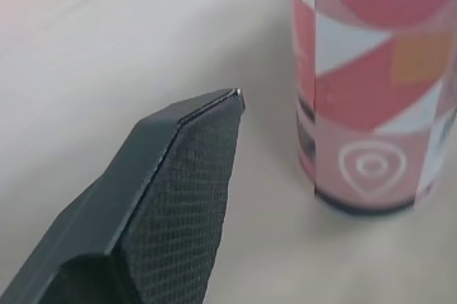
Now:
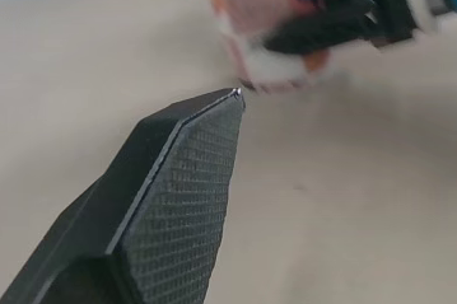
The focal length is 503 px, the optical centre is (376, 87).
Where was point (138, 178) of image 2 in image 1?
on the gripper
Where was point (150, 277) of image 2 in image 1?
on the gripper
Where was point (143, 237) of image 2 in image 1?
on the gripper
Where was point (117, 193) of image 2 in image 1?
on the gripper
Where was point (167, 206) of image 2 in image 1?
on the gripper
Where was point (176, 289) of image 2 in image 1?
on the gripper
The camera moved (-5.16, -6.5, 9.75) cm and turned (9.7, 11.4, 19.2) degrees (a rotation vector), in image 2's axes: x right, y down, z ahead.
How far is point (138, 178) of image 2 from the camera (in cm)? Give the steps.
Same point in image 1: it moves with the camera, so can't triangulate
Depth by eye ≈ 6.4 cm
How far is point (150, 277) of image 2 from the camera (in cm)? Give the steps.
Same point in image 1: it moves with the camera, so can't triangulate
Depth by eye ≈ 6.3 cm
